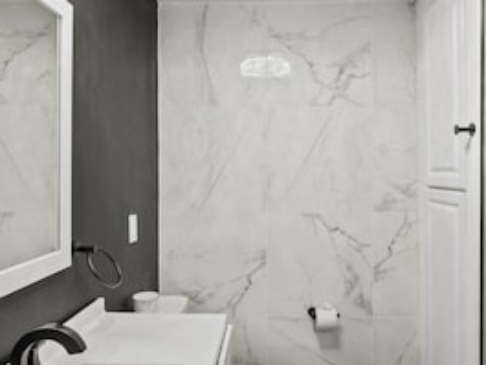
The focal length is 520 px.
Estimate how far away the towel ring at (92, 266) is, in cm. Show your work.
Opposite edges: (78, 242), (117, 288)
Actual size ≈ 19.9 cm
Apparent size = √((117 − 78)² + (288 − 242)²) = 60 px
Distance = focal length × actual size / apparent size = 520 × 19.9 / 60 = 172.5 cm
